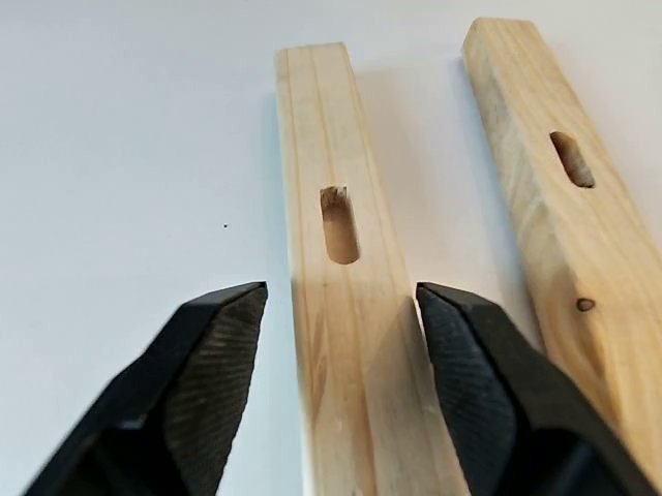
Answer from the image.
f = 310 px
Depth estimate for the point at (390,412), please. Approximately 81 millimetres.
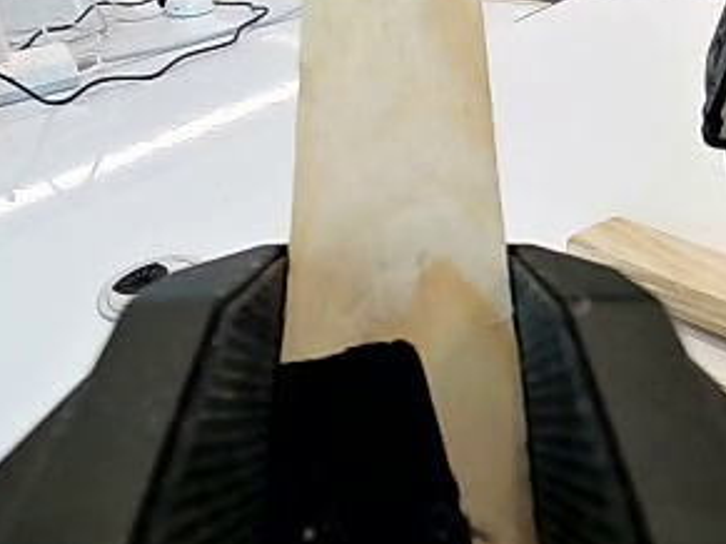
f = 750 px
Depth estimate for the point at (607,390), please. Approximately 64 millimetres.
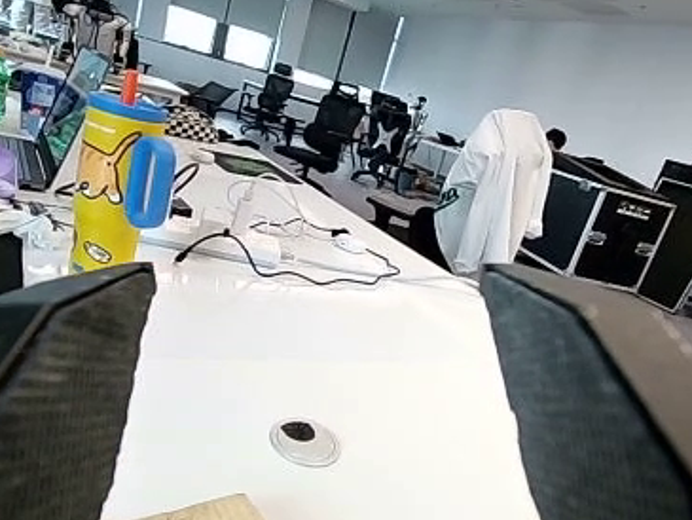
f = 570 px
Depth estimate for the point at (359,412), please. Approximately 540 millimetres.
